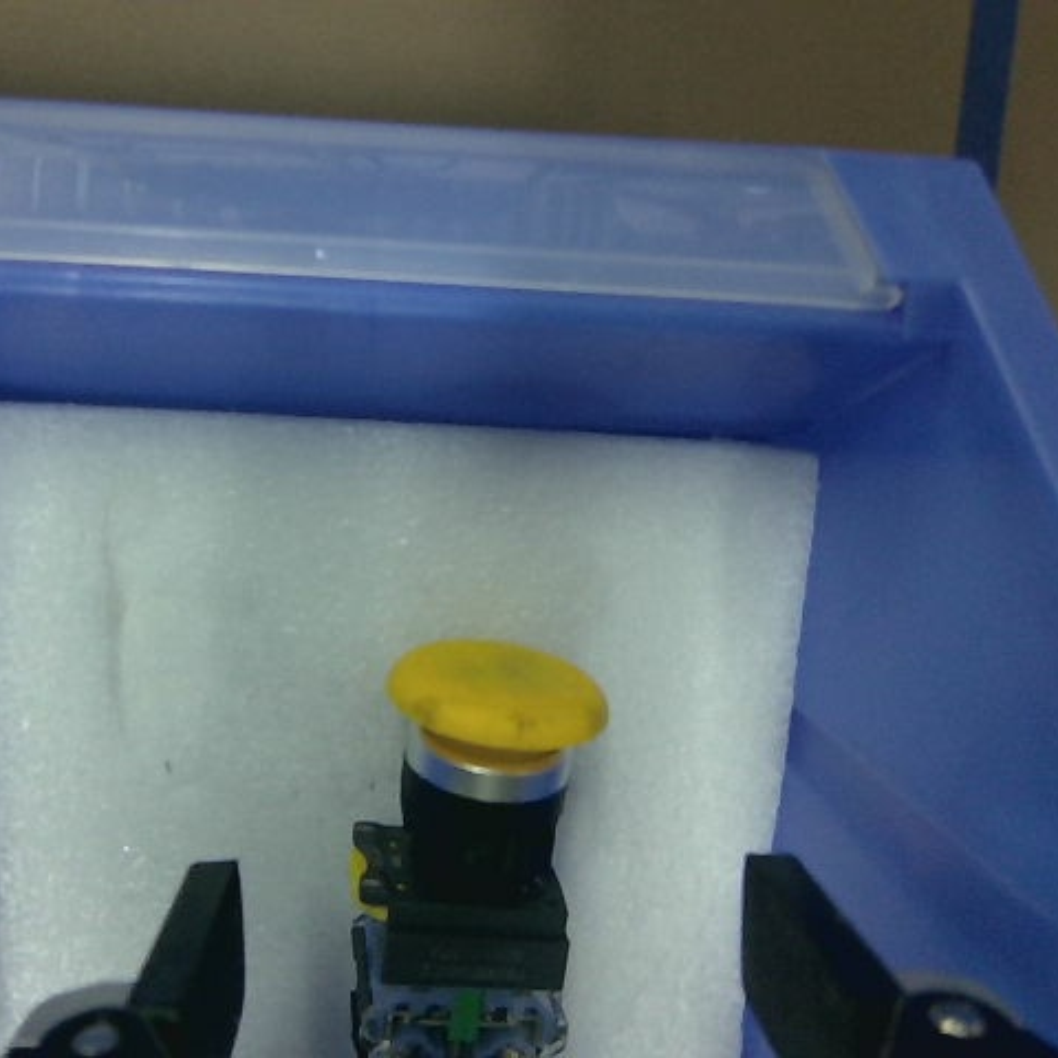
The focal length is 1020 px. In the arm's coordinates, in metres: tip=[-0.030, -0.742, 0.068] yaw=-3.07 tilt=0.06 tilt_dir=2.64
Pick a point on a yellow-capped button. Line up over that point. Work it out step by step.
Yellow-capped button: pixel (477, 693)
Spot straight below the gripper: (477, 858)
Offset right in the image ≈ 0.000 m
Offset up in the image ≈ 0.029 m
Image right, in the arm's axes = (cos(yaw), sin(yaw)) = (cos(-3.07), sin(-3.07)) = (-0.997, -0.072)
Image up, in the arm's axes = (-sin(yaw), cos(yaw)) = (0.072, -0.997)
Move = offset right × image right + offset up × image up = 0.000 × (-0.997, -0.072) + 0.029 × (0.072, -0.997) = (0.002, -0.029) m
New position = tip + move = (-0.030, -0.742) + (0.002, -0.029) = (-0.028, -0.771) m
Length of the move = √(0.002² + (-0.029)²) = 0.029 m
Lined up to begin with (within 0.02 m)? 0.029 ≥ 0.02, so no
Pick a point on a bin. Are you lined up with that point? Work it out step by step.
Bin: pixel (829, 303)
Spot straight below the gripper: (477, 858)
Offset right in the image ≈ 0.055 m
Offset up in the image ≈ 0.090 m
Image right, in the arm's axes = (cos(yaw), sin(yaw)) = (cos(-3.07), sin(-3.07)) = (-0.997, -0.072)
Image up, in the arm's axes = (-sin(yaw), cos(yaw)) = (0.072, -0.997)
Move = offset right × image right + offset up × image up = 0.055 × (-0.997, -0.072) + 0.090 × (0.072, -0.997) = (-0.048, -0.094) m
New position = tip + move = (-0.030, -0.742) + (-0.048, -0.094) = (-0.078, -0.836) m
Length of the move = √((-0.048)² + (-0.094)²) = 0.106 m
Lined up (within 0.02 m)? 0.106 ≥ 0.02, so no
